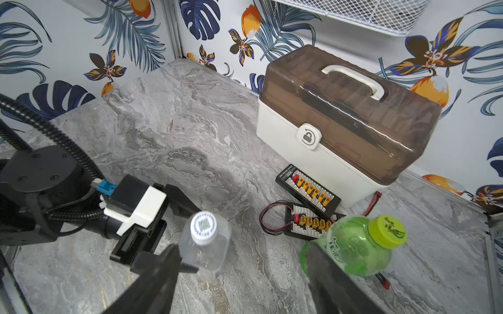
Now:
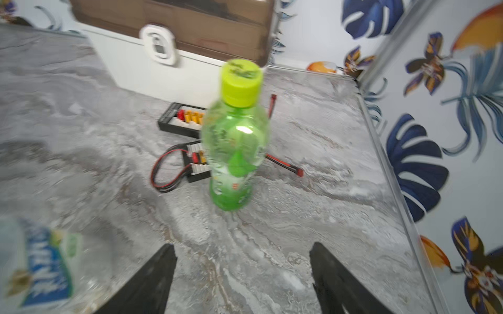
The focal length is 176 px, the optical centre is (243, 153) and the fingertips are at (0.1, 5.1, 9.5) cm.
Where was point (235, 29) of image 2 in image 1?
[373, 151]
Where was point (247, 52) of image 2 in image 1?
[376, 168]
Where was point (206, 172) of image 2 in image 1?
[300, 235]
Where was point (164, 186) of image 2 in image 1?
[268, 229]
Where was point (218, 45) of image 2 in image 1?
[353, 153]
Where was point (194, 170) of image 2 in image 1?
[293, 229]
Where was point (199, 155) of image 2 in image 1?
[300, 217]
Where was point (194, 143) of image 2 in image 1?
[298, 205]
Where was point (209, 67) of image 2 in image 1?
[337, 163]
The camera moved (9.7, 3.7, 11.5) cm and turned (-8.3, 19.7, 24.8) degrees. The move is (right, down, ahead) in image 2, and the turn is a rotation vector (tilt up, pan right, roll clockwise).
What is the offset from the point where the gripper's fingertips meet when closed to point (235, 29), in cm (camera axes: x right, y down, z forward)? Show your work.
Same point in image 1: (373, 151)
Lens distortion: small, but non-square pixels can throw off triangulation
Estimated depth ≈ 24.1 cm
Right of the camera ≈ -1.1 cm
Down from the camera ≈ -15.8 cm
From the fingertips = (right, down, depth) - fingertips = (-1.1, -15.8, 24.1) - (0.1, 5.1, 9.5) = (-1.2, -20.9, 14.6) cm
Would the fingertips close on that exact spot? no
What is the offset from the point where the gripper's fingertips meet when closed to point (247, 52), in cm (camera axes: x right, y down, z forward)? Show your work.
Same point in image 1: (376, 168)
Lens distortion: small, but non-square pixels can throw off triangulation
Estimated depth ≈ 25.7 cm
Right of the camera ≈ 0.5 cm
Down from the camera ≈ -13.9 cm
From the fingertips = (right, down, depth) - fingertips = (0.5, -13.9, 25.7) - (0.1, 5.1, 9.5) = (0.4, -19.0, 16.2) cm
Would the fingertips close on that exact spot? no
